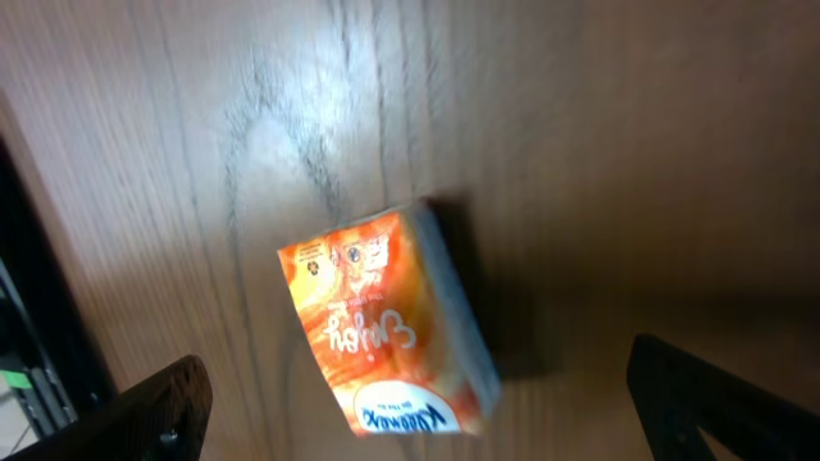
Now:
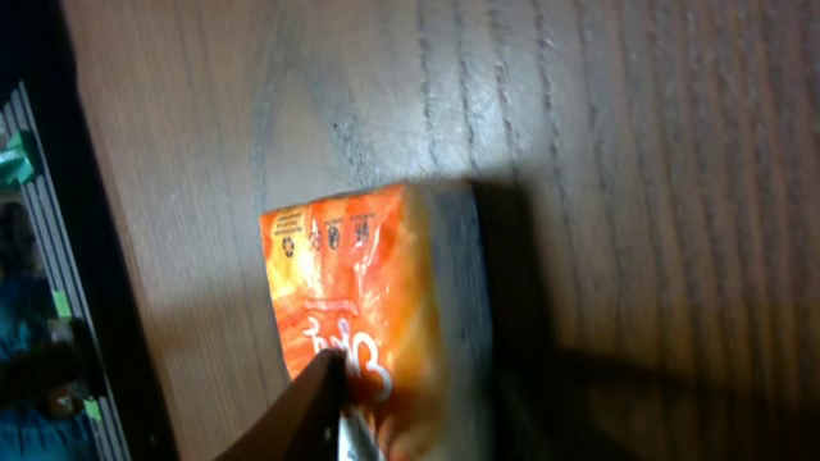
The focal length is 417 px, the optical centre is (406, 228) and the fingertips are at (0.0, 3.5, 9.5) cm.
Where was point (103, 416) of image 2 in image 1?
[34, 384]
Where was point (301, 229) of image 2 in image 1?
[323, 254]
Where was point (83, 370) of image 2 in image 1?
[12, 345]
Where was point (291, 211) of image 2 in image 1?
[310, 243]
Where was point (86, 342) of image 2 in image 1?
[13, 318]
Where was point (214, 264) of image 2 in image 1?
[172, 242]
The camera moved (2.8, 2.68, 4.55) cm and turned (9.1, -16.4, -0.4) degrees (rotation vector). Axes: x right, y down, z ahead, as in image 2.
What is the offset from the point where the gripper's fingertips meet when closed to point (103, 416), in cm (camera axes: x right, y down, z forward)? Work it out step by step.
In image 1: (34, 384)
Lens distortion: small
Without the rotation = (34, 384) rotated by (-9.1, 16.4, 0.4) degrees = (192, 426)
Parallax in x = 192 - 103 = 89 px
Pixels from centre = 192 - 406 = -214 px
Depth = (focal length * move right - pixels from centre * move ahead) / parallax = (417 * 2.8 - (-214) * 4.55) / 89 = (1167.6 - (-973.7)) / 89 = 2141.3 / 89 = 24.1 cm
Right of the camera: about -17.8 cm
Down from the camera: about 11.0 cm
Offset = (right, down, depth) - fingertips = (-17.8, 11.0, 24.1) - (0.0, 3.5, 9.5) = (-17.8, 7.5, 14.6) cm
Is that point where the fingertips would close? no
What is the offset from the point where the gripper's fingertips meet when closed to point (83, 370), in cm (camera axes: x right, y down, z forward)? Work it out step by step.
In image 1: (12, 345)
Lens distortion: small
Without the rotation = (12, 345) rotated by (-9.1, 16.4, 0.4) degrees = (180, 388)
Parallax in x = 180 - 83 = 97 px
Pixels from centre = 180 - 406 = -226 px
Depth = (focal length * move right - pixels from centre * move ahead) / parallax = (417 * 2.8 - (-226) * 4.55) / 97 = (1167.6 - (-1028.3)) / 97 = 2195.9 / 97 = 22.6 cm
Right of the camera: about -17.7 cm
Down from the camera: about 7.8 cm
Offset = (right, down, depth) - fingertips = (-17.7, 7.8, 22.6) - (0.0, 3.5, 9.5) = (-17.7, 4.3, 13.1) cm
Is that point where the fingertips would close? no
